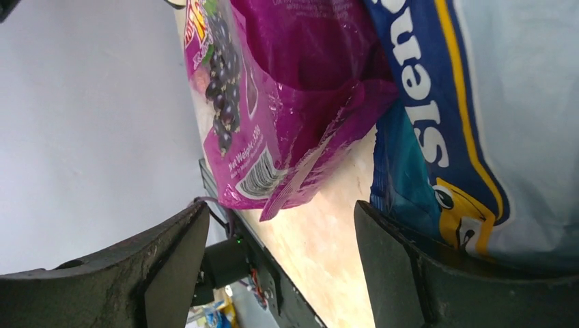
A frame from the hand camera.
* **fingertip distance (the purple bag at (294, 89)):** 7 centimeters
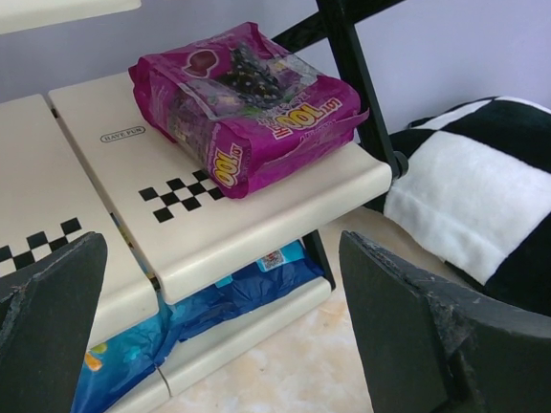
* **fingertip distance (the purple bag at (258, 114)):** 19 centimeters
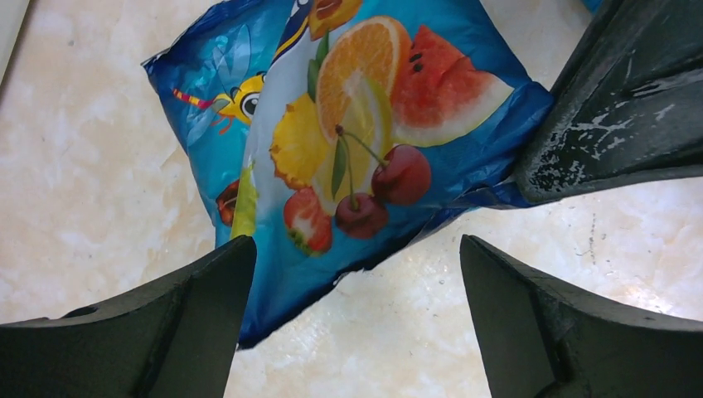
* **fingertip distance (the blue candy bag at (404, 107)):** 6 centimeters
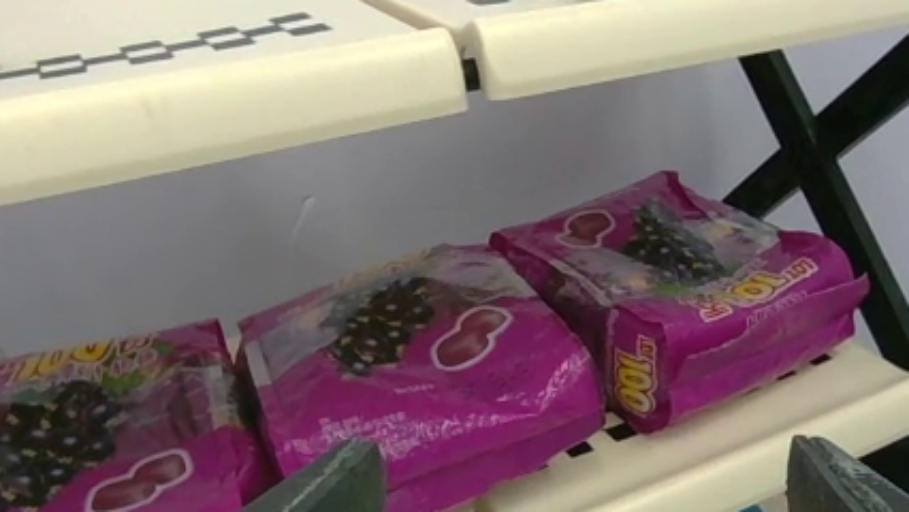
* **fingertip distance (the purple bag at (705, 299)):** 29 centimeters
